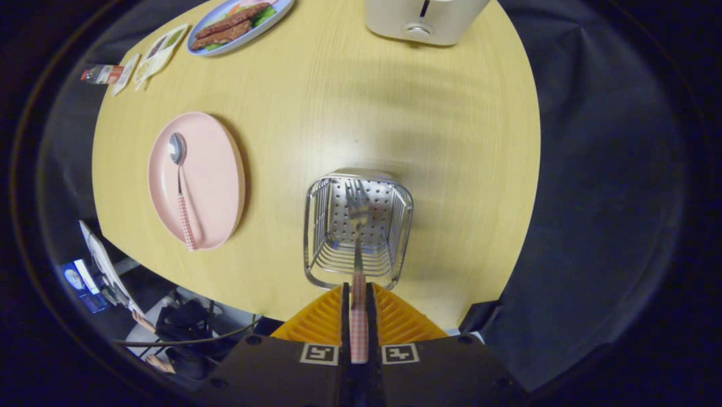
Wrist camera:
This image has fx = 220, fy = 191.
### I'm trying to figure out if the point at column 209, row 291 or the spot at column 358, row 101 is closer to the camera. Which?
The spot at column 358, row 101

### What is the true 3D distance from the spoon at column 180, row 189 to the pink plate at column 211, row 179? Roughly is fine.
Around 3 inches

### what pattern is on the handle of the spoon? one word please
checkered

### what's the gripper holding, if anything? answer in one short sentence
it's holding a fork by its handle.

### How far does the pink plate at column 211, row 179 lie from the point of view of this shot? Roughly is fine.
Around 10 inches

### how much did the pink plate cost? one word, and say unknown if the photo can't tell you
unknown

